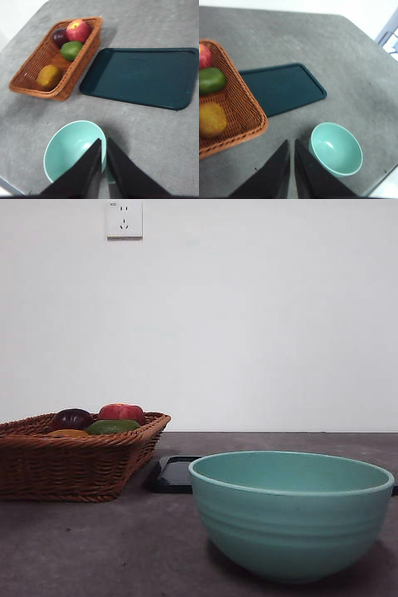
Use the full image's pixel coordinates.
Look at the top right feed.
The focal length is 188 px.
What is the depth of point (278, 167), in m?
0.087
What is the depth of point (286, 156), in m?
0.098
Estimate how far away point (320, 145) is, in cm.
44.6
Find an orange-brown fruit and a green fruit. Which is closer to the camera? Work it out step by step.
Orange-brown fruit: pixel (210, 120), depth: about 33.8 cm
Green fruit: pixel (206, 81), depth: about 39.2 cm
Compare the depths: 33.8 < 39.2
Answer: orange-brown fruit
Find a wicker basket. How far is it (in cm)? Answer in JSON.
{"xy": [245, 108], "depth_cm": 39.7}
